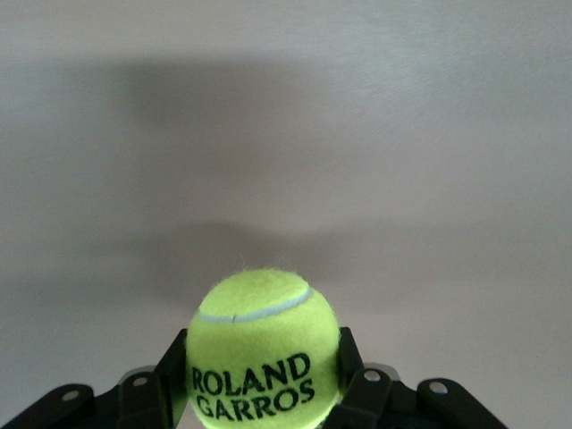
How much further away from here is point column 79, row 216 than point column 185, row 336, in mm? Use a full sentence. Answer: Relative to the camera, point column 79, row 216 is deeper than point column 185, row 336 by 50 millimetres.
